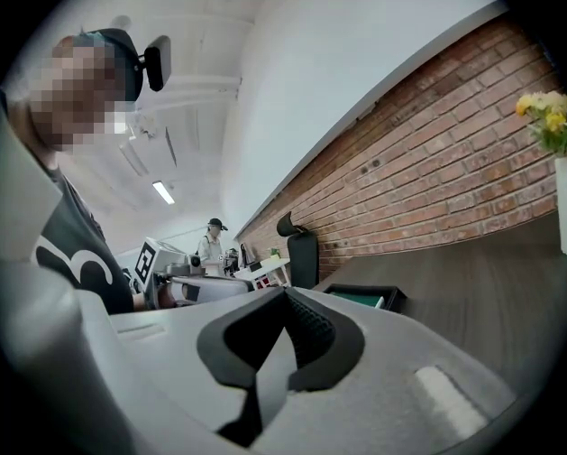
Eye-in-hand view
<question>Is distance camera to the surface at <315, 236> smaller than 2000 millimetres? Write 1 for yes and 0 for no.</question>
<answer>1</answer>
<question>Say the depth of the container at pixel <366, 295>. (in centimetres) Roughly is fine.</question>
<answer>The depth is 30 centimetres.</answer>
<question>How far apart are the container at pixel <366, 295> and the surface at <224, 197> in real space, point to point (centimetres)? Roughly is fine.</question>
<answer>Around 381 centimetres.</answer>
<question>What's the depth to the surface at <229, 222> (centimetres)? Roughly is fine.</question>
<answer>It's about 357 centimetres away.</answer>
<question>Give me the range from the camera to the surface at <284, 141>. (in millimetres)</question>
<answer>It's about 832 millimetres away.</answer>
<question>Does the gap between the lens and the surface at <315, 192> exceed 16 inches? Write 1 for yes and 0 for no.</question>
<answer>1</answer>
